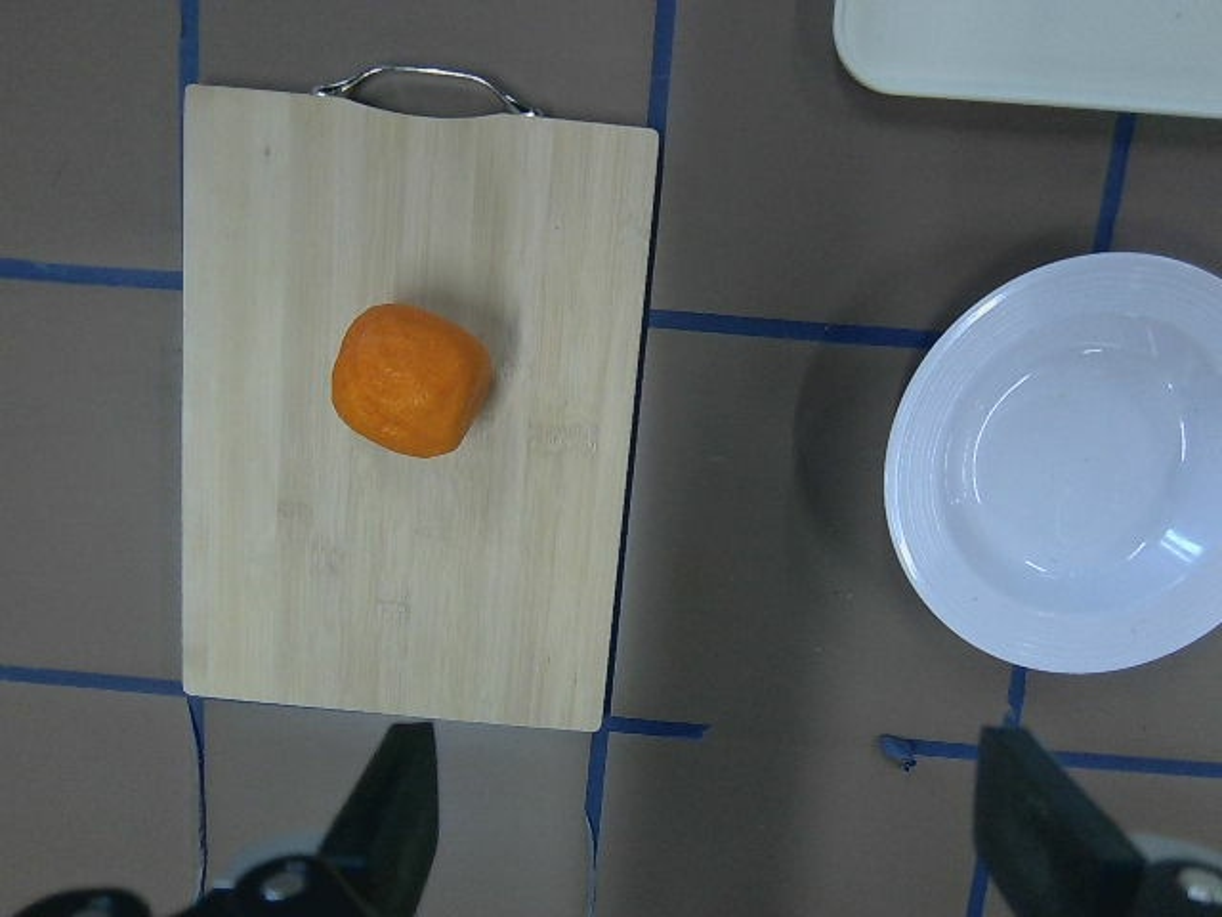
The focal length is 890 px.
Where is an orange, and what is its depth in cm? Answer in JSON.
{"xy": [409, 379], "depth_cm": 41.1}
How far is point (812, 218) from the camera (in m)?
0.466
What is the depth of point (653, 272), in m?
0.473
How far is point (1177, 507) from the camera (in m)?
0.486
